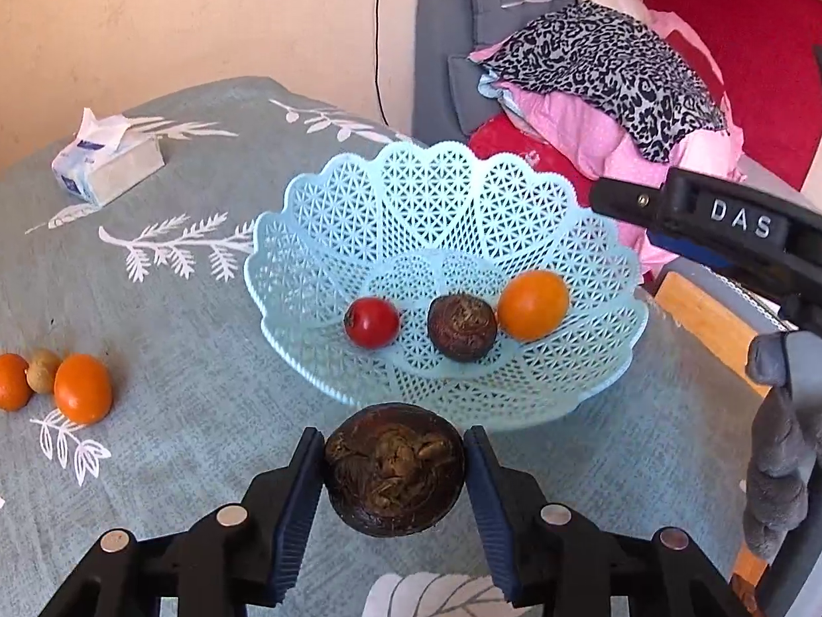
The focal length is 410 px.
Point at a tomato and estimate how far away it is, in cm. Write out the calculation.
Pixel: (370, 322)
Endpoints: (344, 323), (399, 323)
Size in the image = 399 - 344 = 55 px
Physical size ≈ 2.9 cm
Depth = focal length × physical size / size in the image = 410 × 2.9 / 55 = 21.6 cm
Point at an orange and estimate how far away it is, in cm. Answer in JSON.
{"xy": [531, 306], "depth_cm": 21.0}
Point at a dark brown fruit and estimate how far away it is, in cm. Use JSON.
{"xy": [396, 459], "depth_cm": 10.4}
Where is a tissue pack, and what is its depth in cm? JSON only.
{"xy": [108, 156], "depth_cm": 29.8}
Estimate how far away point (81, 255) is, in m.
0.273
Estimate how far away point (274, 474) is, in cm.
9.3
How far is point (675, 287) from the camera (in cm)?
93.6
